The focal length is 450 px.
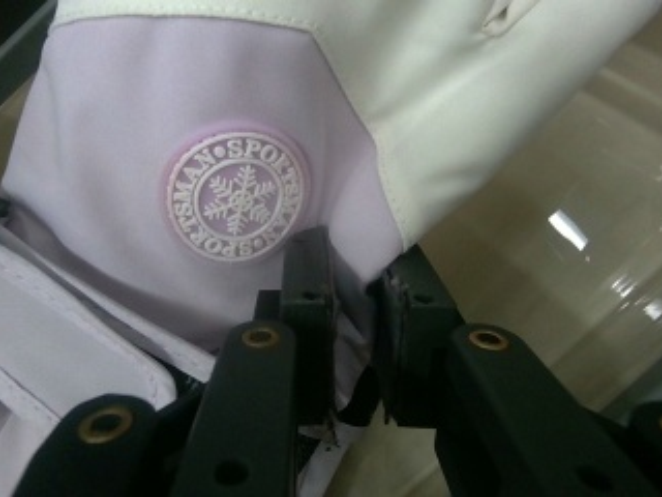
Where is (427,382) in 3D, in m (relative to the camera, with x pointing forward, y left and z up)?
(0.080, -0.017, -0.024)

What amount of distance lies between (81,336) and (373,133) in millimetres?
69

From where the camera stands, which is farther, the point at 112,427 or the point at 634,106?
the point at 634,106

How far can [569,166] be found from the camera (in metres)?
0.165

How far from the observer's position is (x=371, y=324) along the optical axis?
9.4 cm

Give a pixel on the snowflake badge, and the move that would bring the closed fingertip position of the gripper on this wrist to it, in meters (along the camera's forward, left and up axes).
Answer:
(234,197), offset (-0.026, 0.021, 0.016)

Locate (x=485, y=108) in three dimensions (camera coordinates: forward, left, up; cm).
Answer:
(8.2, -2.7, 2.5)

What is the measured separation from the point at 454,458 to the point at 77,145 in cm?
8.5

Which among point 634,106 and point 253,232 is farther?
point 634,106

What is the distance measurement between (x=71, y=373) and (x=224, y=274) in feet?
0.118

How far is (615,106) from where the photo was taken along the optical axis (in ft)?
0.549

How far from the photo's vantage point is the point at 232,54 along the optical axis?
0.253 ft

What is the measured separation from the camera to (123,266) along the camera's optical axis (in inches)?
3.47

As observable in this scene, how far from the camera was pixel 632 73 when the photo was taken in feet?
0.554

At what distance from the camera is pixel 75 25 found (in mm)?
75

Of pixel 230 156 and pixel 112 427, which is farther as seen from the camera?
pixel 230 156

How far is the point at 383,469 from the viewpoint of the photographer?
0.151 meters
